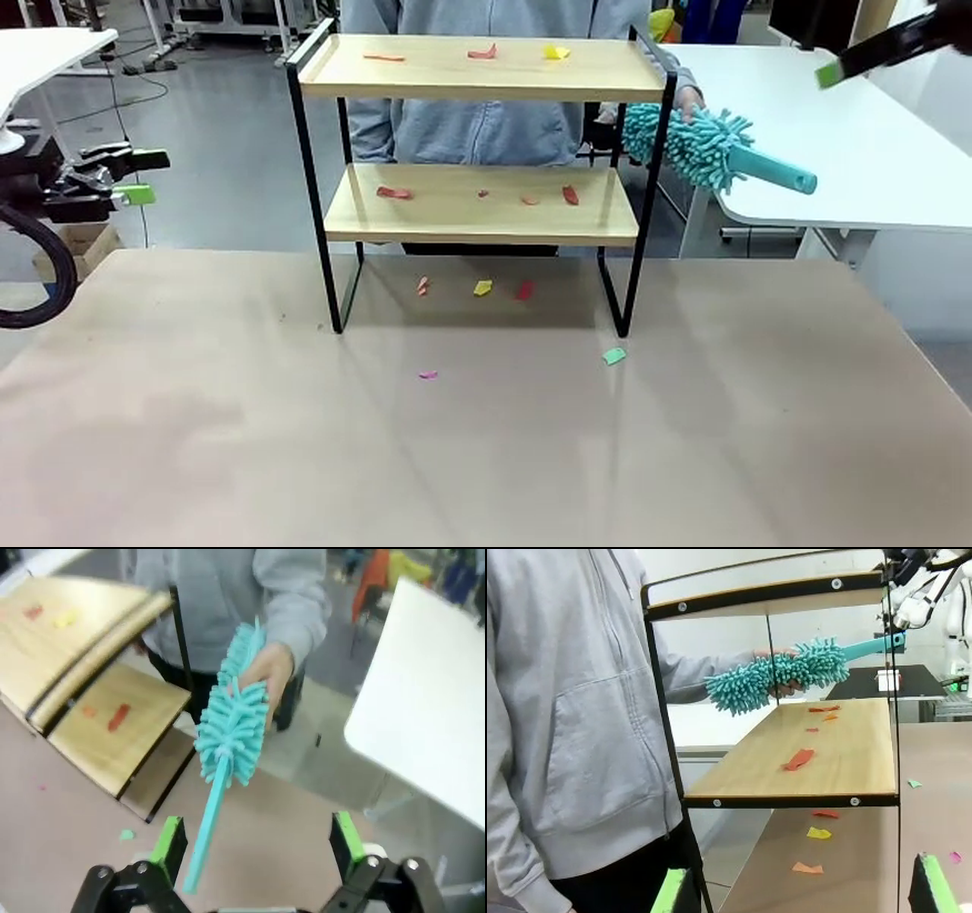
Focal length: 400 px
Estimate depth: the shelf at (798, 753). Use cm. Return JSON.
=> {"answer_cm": 44.3}
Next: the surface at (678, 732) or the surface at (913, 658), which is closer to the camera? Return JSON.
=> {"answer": "surface at (678, 732)"}
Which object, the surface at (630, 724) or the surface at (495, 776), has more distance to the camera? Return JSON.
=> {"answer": "surface at (630, 724)"}
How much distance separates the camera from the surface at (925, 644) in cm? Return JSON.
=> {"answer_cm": 307.1}
